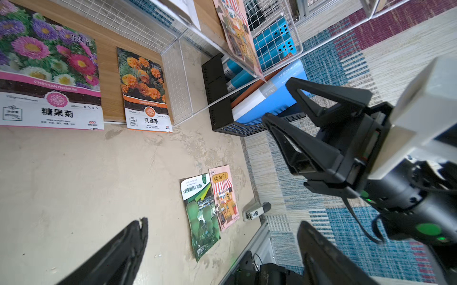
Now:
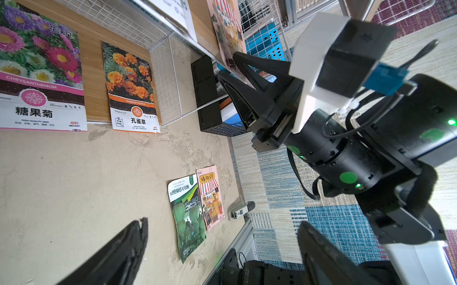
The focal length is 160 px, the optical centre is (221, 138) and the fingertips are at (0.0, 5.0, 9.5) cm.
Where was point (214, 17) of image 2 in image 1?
[220, 9]
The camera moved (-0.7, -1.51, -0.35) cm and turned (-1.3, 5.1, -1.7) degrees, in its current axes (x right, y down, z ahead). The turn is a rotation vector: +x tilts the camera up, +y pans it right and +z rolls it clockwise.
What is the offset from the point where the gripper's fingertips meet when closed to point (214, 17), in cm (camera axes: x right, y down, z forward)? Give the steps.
In image 1: (220, 9)
Lens distortion: small
Without the rotation = (220, 9) rotated by (1.3, -5.1, 1.7) degrees = (210, 2)
Parallax in y = 2 - 17 = -15 px
Pixels from centre = 2 - 138 = -136 px
Depth = (focal length * move down - pixels from centre * move ahead) / parallax = (160 * (-1.51) - (-136) * (-0.35)) / (-15) = (-241.6 - 47.6) / (-15) = -289.2 / (-15) = 19.3 cm
Right of the camera ≈ -0.7 cm
Down from the camera ≈ -13.7 cm
From the fingertips = (right, down, depth) - fingertips = (-0.7, -13.7, 19.3) - (0.0, 5.0, 9.5) = (-0.7, -18.7, 9.8) cm
Would closing now pinch that exact spot? no
